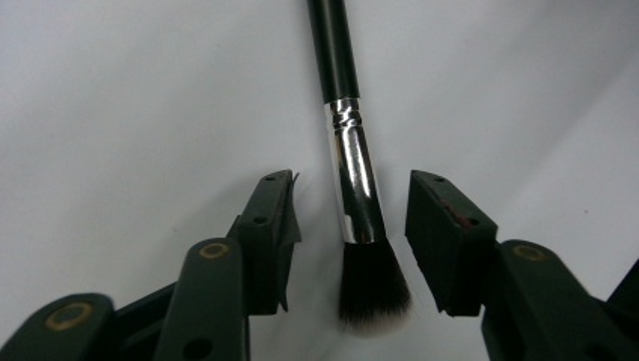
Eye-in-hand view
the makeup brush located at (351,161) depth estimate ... 10.2 centimetres
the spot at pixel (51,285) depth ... 10.5 centimetres
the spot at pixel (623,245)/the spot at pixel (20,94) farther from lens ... the spot at pixel (623,245)
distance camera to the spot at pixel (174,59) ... 10.6 centimetres
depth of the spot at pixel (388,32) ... 11.3 centimetres
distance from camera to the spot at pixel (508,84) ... 12.0 centimetres
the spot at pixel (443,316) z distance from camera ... 12.2 centimetres
